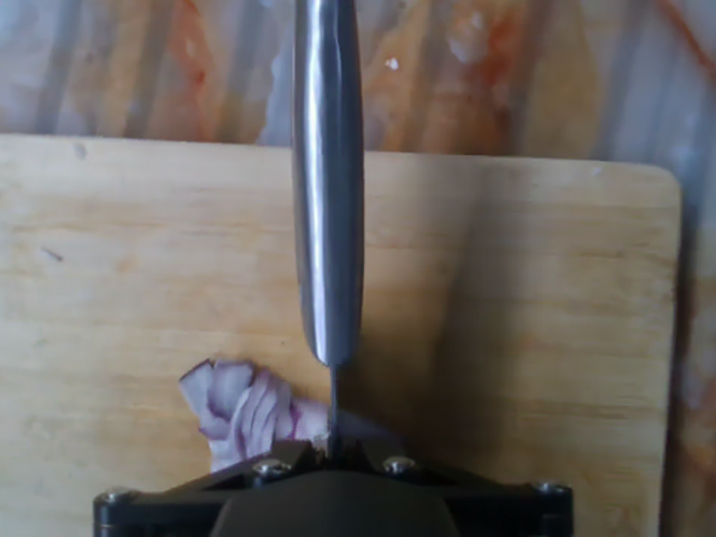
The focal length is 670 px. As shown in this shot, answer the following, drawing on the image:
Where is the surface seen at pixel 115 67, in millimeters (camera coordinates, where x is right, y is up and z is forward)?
(-107, 89, 297)

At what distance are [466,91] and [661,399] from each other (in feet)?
0.49

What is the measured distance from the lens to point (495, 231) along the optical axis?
0.28 m

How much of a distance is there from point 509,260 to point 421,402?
0.07m

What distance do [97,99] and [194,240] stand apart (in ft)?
0.27

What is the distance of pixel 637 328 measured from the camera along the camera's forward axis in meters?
0.27

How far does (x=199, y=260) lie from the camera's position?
0.28 metres

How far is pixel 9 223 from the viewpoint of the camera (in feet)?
0.92

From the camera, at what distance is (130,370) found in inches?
11.09

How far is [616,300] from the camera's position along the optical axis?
274 millimetres

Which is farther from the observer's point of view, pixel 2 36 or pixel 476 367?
pixel 2 36

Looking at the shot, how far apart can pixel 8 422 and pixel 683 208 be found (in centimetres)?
30.1

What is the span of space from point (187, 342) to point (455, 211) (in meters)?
0.12

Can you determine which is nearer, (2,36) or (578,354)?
(578,354)

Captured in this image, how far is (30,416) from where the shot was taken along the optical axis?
0.28 m

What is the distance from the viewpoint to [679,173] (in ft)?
0.95

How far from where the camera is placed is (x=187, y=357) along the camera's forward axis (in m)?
0.28

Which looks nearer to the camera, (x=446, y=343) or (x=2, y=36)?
(x=446, y=343)

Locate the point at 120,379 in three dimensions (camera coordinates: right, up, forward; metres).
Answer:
(-0.100, -0.047, 0.282)

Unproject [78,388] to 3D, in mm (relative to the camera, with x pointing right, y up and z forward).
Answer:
(-118, -51, 283)

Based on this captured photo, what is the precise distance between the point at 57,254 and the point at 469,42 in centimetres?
19.6
